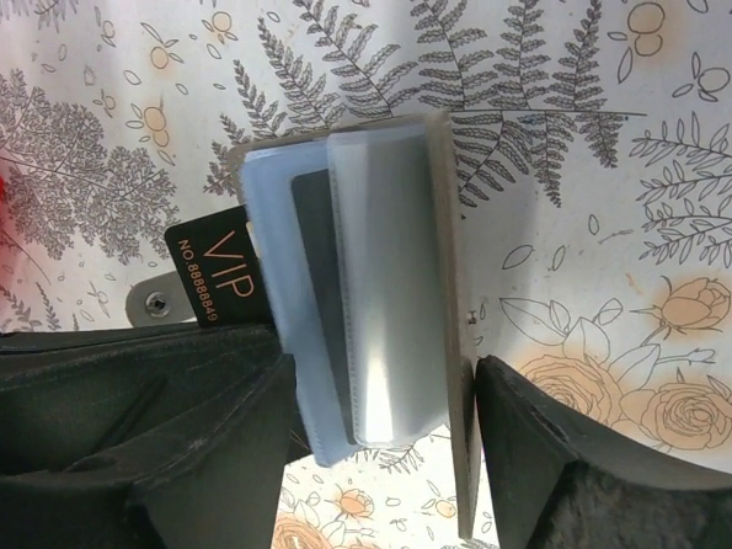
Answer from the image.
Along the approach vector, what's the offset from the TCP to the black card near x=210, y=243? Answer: 2.7 centimeters.
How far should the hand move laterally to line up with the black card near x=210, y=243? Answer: 4.9 centimeters to the left.
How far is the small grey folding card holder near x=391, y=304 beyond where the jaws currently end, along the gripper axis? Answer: 1.1 centimeters.
